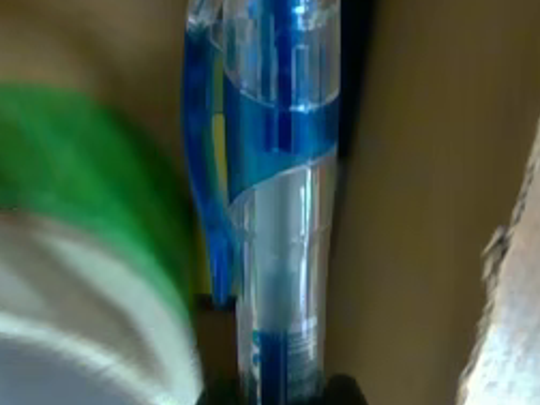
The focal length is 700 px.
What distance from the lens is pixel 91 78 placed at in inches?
6.70

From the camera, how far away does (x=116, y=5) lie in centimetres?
16.1

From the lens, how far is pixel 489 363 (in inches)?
9.44

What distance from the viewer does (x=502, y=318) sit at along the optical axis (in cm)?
22.9
